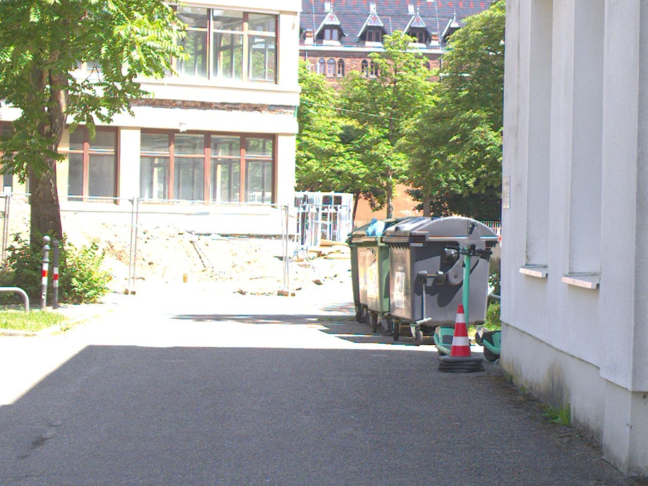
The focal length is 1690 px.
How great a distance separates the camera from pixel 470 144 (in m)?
67.6

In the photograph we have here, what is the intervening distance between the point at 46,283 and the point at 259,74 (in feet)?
105

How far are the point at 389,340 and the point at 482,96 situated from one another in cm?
4922

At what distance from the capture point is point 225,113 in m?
57.3

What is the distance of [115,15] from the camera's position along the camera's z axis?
25.1 metres

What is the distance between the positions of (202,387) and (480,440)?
3.67 metres

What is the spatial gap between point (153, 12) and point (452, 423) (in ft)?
51.2

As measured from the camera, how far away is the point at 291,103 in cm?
5856

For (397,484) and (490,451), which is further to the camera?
(490,451)

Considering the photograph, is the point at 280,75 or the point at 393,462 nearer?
the point at 393,462

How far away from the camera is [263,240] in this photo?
46963mm

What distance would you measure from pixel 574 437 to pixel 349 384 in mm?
3688

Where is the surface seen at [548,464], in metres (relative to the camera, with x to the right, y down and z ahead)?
(1.35, 1.32, 10.12)

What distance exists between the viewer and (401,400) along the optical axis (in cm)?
1312

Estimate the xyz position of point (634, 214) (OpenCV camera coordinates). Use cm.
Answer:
(176, -16, 957)

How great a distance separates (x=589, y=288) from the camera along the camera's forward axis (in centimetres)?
1118

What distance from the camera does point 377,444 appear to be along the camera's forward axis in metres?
10.9

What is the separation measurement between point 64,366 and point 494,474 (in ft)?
23.2

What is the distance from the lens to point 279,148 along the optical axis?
198 feet

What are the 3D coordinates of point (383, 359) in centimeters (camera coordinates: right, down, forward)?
(59, 115, 1688)

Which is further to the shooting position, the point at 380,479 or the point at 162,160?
the point at 162,160

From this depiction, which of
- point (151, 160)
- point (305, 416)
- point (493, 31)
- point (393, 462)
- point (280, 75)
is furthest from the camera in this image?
point (493, 31)

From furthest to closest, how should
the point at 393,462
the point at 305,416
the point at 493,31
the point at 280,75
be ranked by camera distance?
the point at 493,31 > the point at 280,75 > the point at 305,416 > the point at 393,462
